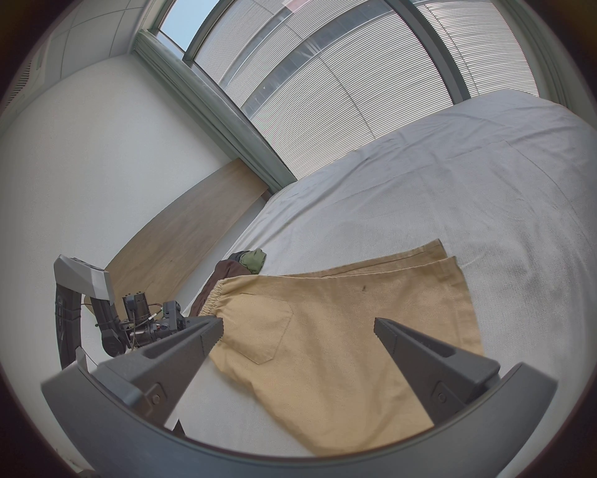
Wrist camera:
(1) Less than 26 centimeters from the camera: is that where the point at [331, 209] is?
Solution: no
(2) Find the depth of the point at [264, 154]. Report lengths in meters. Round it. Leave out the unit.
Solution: 1.19
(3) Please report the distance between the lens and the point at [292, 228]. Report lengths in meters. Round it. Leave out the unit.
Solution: 0.60
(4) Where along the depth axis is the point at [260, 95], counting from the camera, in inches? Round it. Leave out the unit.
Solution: 39
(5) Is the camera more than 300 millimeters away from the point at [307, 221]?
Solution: yes
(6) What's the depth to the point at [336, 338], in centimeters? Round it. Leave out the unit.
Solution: 19
